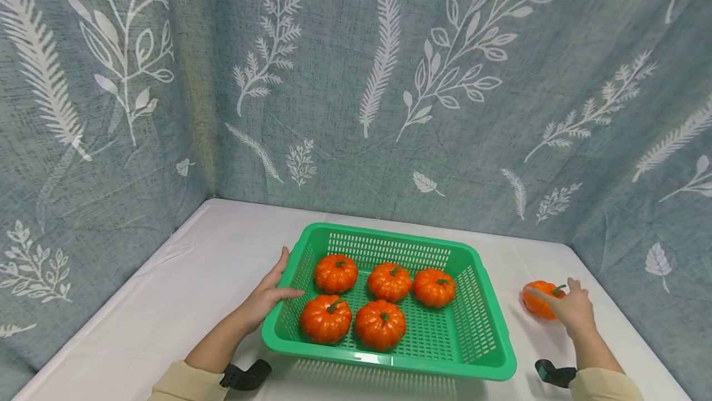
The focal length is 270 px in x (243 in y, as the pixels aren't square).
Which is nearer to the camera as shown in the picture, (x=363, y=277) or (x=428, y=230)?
(x=363, y=277)

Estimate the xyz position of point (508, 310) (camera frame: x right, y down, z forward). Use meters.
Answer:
(0.291, 0.255, 0.572)

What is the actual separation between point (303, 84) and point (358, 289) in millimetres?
450

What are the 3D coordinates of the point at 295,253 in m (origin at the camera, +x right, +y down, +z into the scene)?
(-0.125, 0.102, 0.474)

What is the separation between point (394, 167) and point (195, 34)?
46.8 cm

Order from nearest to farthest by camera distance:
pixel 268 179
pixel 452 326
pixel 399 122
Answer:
pixel 452 326 < pixel 399 122 < pixel 268 179

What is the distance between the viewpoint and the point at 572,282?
52.3cm

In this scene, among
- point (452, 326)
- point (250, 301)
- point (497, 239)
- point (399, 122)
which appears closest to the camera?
point (250, 301)

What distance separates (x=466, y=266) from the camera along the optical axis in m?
0.544

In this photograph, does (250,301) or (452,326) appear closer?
(250,301)

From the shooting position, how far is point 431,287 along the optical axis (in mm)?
515

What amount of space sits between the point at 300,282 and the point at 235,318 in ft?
0.416

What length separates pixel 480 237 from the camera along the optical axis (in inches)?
30.50

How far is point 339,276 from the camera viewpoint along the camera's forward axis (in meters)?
0.504

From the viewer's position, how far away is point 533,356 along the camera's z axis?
0.489m

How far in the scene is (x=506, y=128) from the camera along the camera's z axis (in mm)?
577

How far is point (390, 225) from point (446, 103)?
34.9 centimetres

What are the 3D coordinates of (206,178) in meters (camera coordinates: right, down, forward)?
(-0.400, -0.058, 0.679)

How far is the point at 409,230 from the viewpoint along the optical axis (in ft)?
2.347

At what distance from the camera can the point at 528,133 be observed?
57.2cm

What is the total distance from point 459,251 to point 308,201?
38.6cm

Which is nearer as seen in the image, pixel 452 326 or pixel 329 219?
pixel 452 326

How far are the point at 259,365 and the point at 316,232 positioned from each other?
9.55 inches
